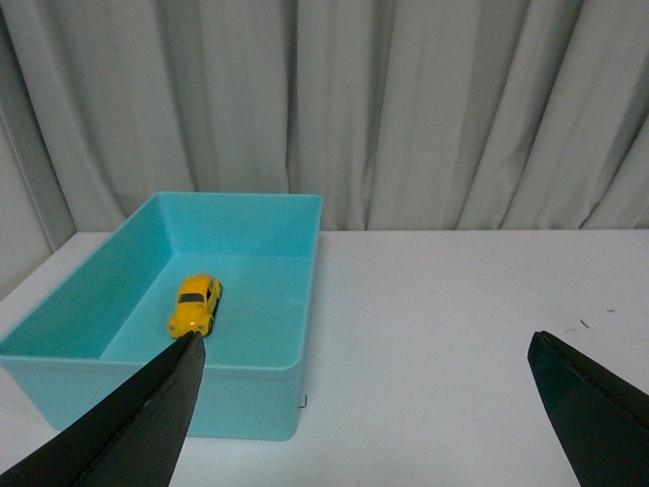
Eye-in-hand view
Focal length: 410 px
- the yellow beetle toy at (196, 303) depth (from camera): 44.4 cm
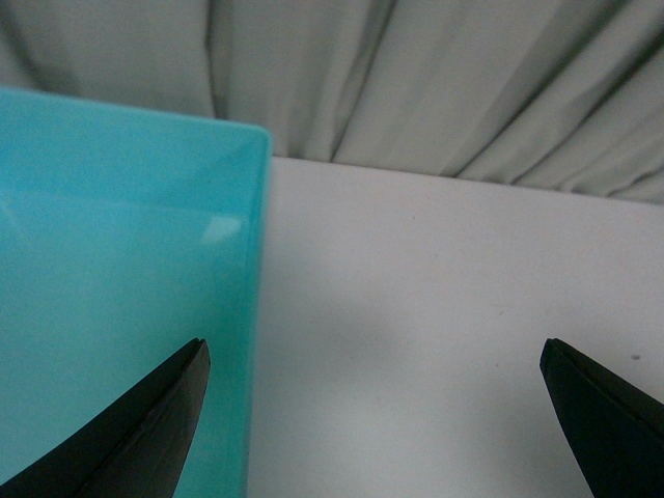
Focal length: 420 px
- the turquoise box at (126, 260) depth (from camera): 34.1 cm
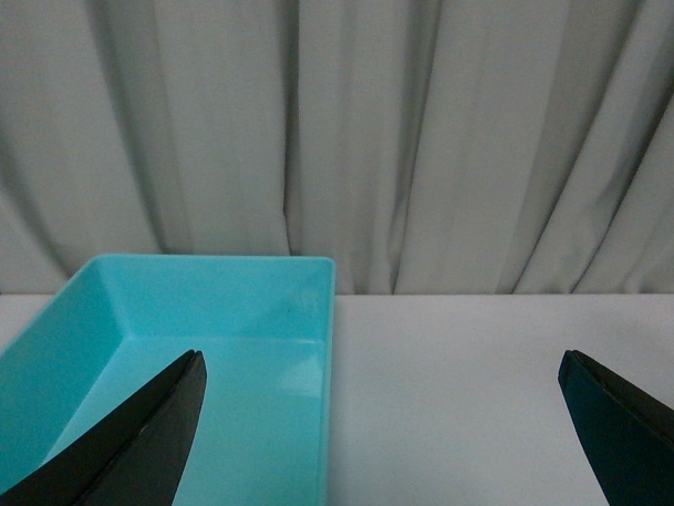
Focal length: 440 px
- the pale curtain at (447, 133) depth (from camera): 41.3 cm
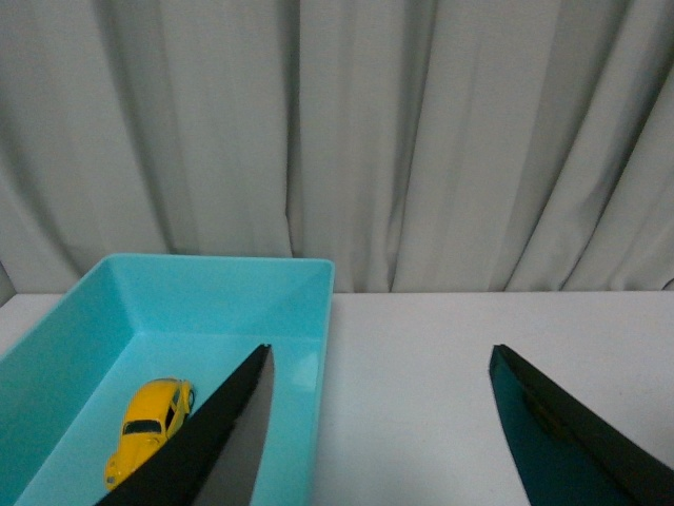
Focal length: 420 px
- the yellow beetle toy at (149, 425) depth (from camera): 32.7 cm
